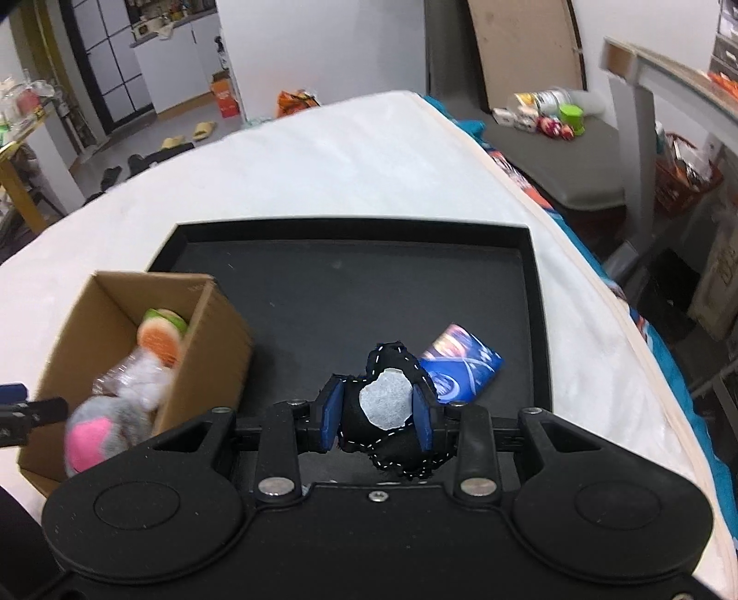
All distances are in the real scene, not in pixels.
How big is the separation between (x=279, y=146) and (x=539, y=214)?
0.434 meters

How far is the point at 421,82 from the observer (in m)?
1.498

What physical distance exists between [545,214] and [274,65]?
142.4 cm

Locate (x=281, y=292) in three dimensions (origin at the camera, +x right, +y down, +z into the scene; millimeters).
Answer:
(-98, -12, 339)

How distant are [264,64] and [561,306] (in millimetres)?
1535

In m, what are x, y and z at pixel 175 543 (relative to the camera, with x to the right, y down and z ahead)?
(-0.031, 0.037, 0.037)

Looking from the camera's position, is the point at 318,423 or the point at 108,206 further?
the point at 108,206

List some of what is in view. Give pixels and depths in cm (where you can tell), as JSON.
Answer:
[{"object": "grey-and-pink plush", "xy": [99, 436], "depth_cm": 17.3}, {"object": "clear bag", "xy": [139, 376]}, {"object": "burger plush", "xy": [162, 339], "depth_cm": 25.2}, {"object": "white bedcover", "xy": [369, 153], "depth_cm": 48.3}]

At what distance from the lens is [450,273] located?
33.1 centimetres

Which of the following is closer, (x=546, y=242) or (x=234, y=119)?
(x=546, y=242)

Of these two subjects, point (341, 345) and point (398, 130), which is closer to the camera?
point (341, 345)

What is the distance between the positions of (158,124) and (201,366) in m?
2.822

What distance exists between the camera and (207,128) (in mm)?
1664

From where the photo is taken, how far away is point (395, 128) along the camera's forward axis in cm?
52.4

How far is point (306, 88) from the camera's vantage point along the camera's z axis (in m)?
1.330

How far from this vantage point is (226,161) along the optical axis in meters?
0.534

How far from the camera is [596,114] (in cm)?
65.2

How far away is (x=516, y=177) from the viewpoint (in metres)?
0.424
